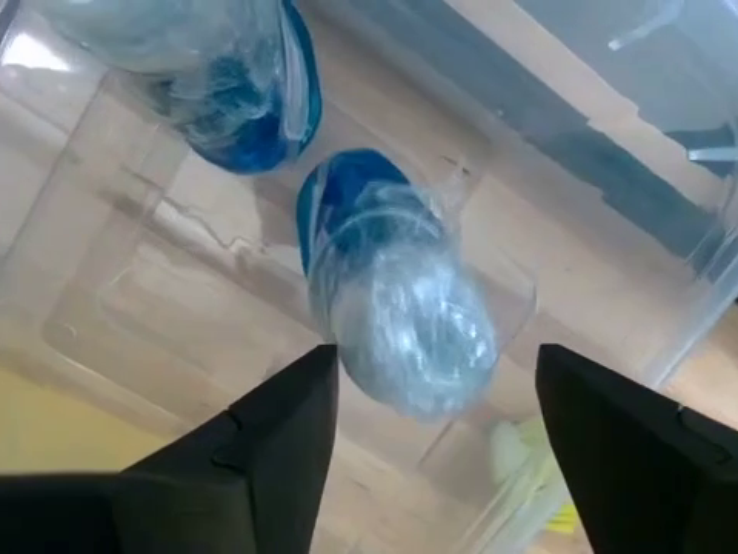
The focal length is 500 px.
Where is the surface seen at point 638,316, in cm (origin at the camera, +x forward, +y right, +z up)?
(26.3, 14.7, -2.1)

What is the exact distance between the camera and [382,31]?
8.75 inches

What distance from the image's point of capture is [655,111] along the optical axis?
0.764 ft

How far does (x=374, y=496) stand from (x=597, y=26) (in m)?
0.269

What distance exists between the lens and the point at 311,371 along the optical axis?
0.298ft

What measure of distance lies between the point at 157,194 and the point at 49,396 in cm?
11.9

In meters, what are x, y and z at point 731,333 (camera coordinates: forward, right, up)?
(0.267, 0.203, -0.032)

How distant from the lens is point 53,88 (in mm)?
224

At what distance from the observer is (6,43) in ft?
0.722

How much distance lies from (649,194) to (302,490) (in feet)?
0.772

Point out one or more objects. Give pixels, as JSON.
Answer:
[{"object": "new bottle", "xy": [397, 316]}, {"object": "older bottle", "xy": [228, 93]}]

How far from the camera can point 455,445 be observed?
0.279 meters

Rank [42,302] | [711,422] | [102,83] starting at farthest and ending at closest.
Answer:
[42,302] → [102,83] → [711,422]

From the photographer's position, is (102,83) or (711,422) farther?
(102,83)

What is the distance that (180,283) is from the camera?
0.249 m

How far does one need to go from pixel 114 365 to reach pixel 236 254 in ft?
0.279

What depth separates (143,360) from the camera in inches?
10.17

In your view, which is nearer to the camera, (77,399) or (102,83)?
(102,83)
